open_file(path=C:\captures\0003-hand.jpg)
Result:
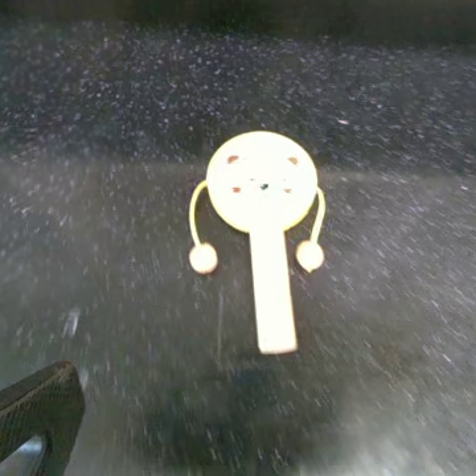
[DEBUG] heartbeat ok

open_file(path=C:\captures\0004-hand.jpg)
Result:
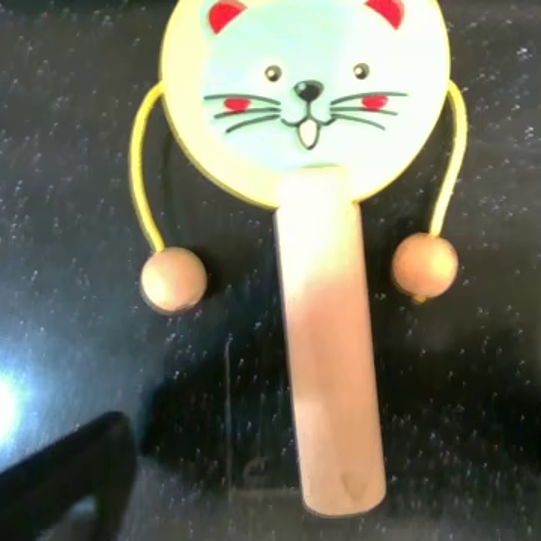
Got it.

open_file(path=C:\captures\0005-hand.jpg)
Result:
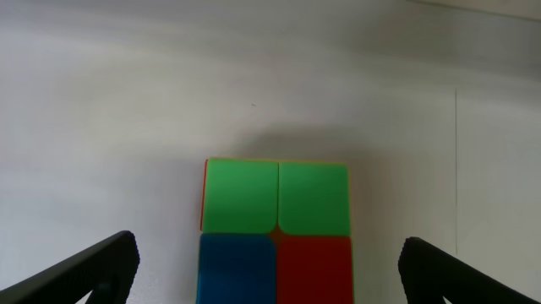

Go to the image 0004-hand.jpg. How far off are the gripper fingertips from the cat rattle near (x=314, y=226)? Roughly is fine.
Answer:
4cm in a straight line.
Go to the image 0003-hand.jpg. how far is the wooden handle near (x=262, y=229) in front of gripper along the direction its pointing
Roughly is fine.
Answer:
About 9cm, forward only.
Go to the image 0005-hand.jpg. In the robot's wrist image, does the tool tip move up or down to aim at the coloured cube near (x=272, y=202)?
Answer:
Direction: up.
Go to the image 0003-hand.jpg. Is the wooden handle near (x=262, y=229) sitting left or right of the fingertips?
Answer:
Left, I think.
